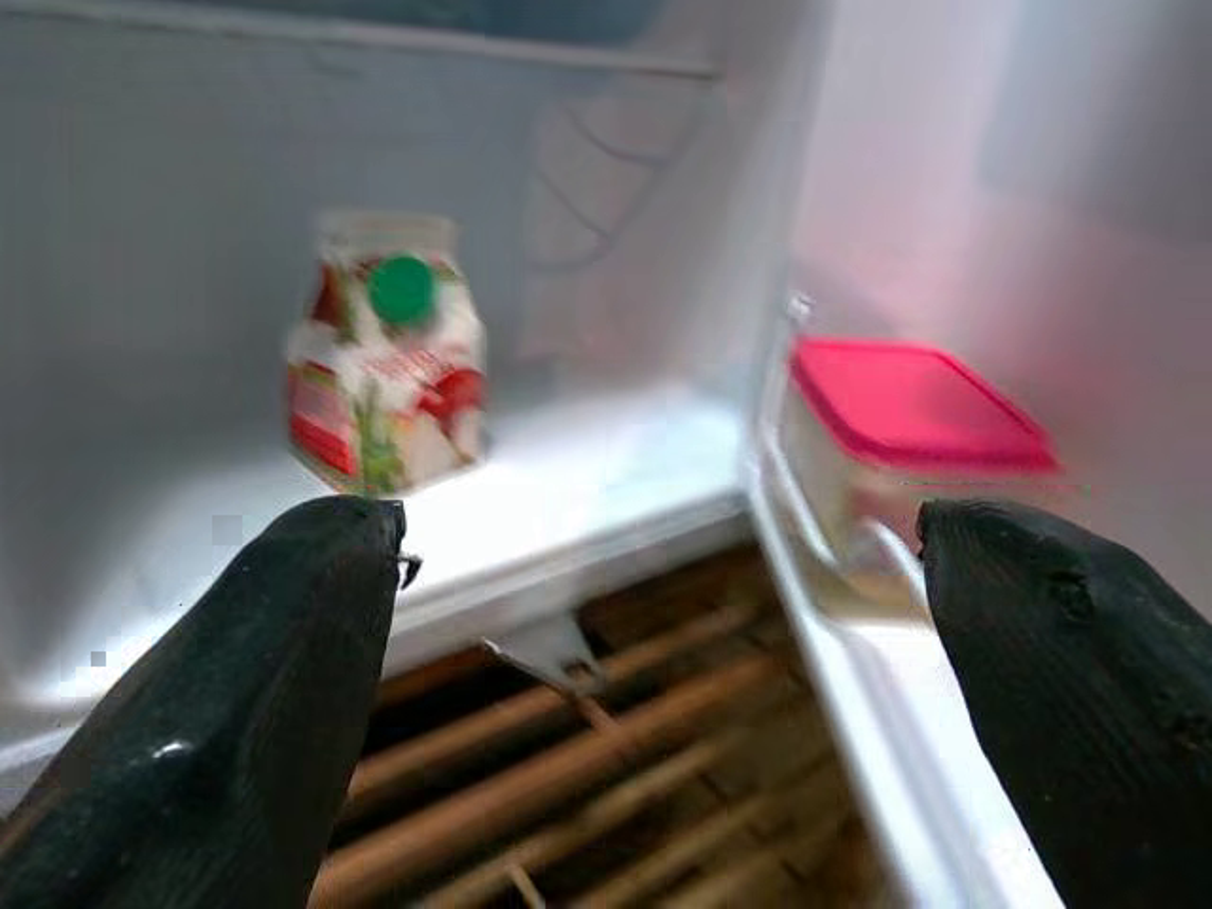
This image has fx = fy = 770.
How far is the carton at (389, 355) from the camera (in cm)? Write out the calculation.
Real span ≈ 8.5 cm
Edge pixels: (286, 355), (483, 355)
Apparent span = 483 - 286 = 197 px
Depth = focal length × real span / apparent span = 770 × 8.5 / 197 = 33.2 cm
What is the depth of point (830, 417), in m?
0.251
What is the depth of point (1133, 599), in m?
0.067
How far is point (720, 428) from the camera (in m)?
0.433
